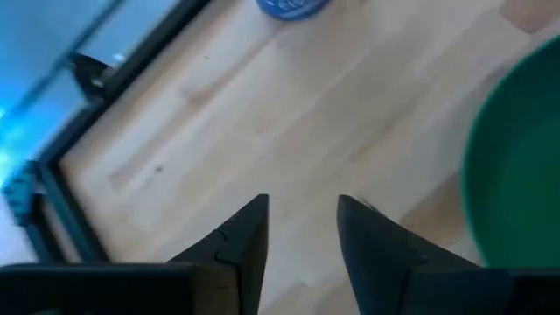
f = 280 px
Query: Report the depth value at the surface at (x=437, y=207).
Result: I'd estimate 25.3 cm.
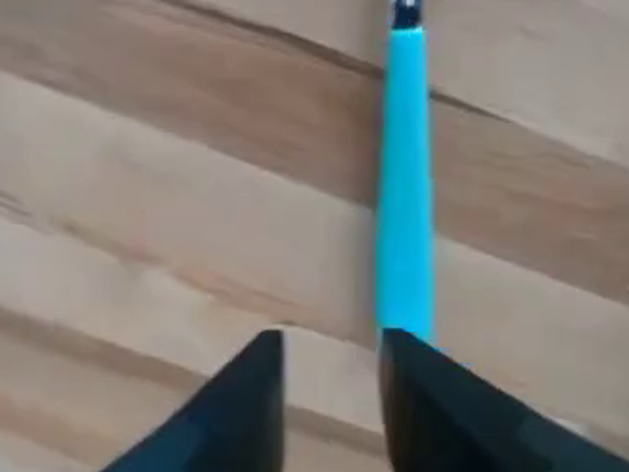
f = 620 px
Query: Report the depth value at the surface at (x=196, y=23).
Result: I'd estimate 19.7 cm.
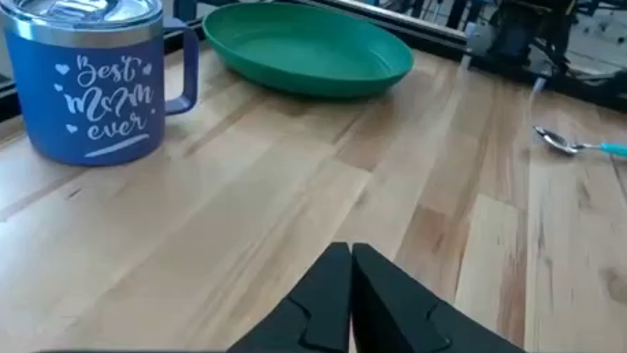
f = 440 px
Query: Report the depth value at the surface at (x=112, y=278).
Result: I'd estimate 25.3 cm.
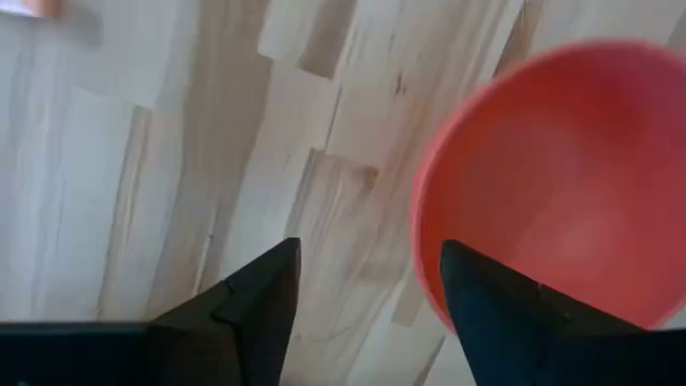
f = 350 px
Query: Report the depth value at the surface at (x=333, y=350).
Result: I'd estimate 25.8 cm.
